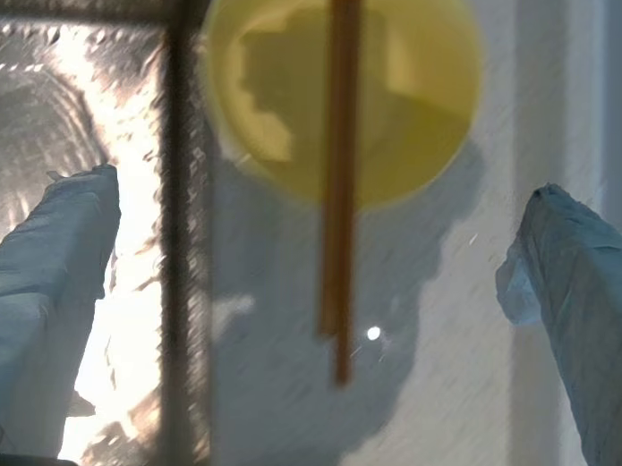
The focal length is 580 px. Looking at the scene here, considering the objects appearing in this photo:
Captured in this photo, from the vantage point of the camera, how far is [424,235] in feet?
1.00

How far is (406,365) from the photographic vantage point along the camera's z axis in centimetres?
29.8

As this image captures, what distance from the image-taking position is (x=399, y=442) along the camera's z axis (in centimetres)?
29.4

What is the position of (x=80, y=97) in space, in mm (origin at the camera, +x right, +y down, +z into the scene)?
(-194, -113, 465)

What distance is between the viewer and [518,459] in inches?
11.92

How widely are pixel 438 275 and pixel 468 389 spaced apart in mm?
60

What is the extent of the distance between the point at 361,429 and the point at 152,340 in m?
0.25

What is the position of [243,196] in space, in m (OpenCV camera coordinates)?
(-0.035, -0.018, 0.287)

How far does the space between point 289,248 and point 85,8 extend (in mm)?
285

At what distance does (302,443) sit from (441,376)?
0.257ft

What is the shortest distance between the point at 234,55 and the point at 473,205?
14.6 centimetres

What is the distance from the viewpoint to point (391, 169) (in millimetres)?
254

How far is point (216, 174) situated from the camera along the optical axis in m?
0.28

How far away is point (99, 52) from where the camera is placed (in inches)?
18.28

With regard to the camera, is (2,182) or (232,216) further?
(2,182)

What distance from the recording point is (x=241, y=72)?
0.900 ft

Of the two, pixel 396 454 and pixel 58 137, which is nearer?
pixel 396 454

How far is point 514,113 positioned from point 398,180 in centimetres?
10.6

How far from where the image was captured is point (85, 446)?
1.504ft

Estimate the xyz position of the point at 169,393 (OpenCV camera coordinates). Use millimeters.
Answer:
(-120, 134, 476)

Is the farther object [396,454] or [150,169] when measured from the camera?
[150,169]
